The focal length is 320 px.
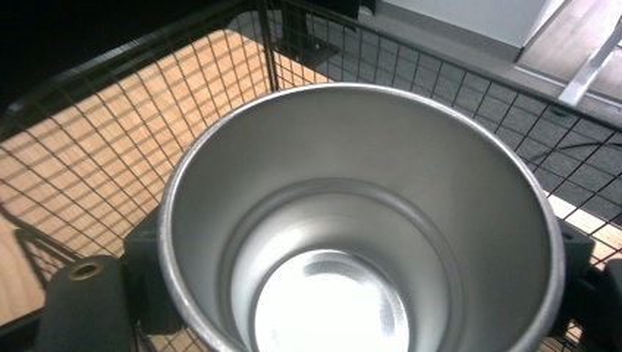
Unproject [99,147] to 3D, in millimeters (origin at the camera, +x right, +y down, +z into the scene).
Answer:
(-239, -32, 358)

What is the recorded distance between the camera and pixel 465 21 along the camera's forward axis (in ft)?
5.089

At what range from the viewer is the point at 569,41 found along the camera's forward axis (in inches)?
61.31

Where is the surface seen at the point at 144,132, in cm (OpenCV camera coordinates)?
(-19.3, -5.0, 37.0)

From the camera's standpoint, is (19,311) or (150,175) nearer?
(19,311)

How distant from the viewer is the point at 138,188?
32.0cm

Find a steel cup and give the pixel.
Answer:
[360,220]

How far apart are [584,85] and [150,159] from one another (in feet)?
5.317

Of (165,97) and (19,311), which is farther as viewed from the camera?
(165,97)

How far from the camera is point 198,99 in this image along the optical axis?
40.3 centimetres

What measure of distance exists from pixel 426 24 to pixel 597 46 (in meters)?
0.803

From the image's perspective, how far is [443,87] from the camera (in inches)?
50.38

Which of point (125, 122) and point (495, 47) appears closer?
point (125, 122)

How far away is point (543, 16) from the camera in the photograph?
1.456 meters

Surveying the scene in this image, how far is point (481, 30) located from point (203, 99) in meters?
1.602

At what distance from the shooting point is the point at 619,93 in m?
1.306

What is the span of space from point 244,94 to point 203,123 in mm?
69

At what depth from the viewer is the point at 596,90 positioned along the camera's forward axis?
1315mm
